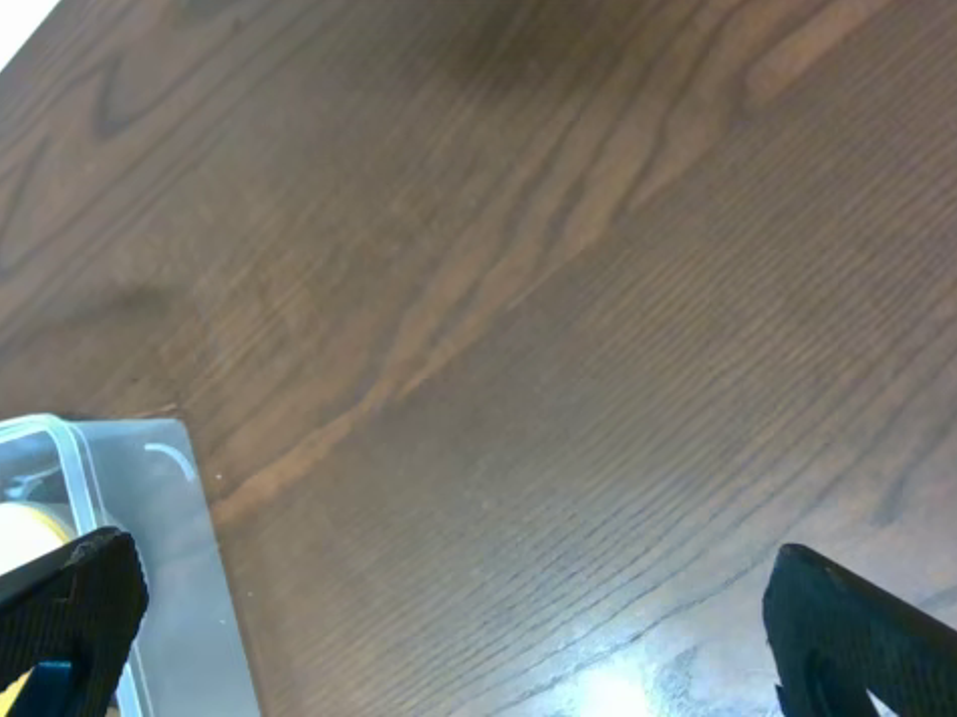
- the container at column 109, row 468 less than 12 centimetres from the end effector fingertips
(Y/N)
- N.
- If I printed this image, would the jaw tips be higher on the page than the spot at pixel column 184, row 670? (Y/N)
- Y.
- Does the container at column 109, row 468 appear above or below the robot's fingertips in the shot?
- Above.
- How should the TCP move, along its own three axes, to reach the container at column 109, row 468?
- 16.3 centimetres to the left, 11.0 centimetres down, 18.8 centimetres forward.
